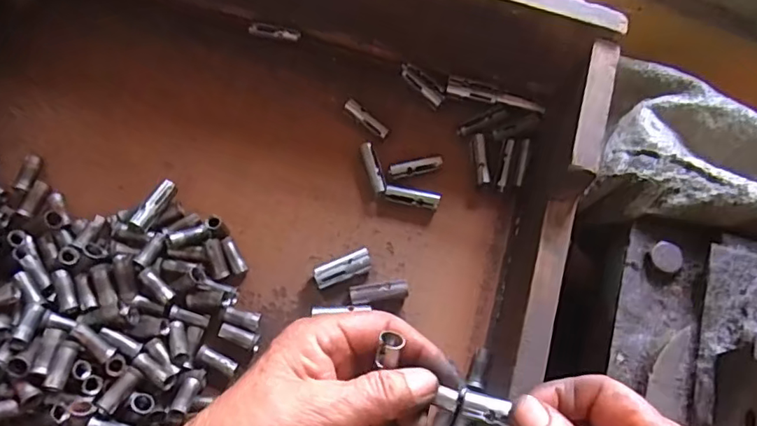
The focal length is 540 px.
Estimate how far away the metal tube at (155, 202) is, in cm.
33.9
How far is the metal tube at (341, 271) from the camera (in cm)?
34.7
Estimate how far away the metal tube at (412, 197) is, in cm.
36.6
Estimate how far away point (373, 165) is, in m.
0.364
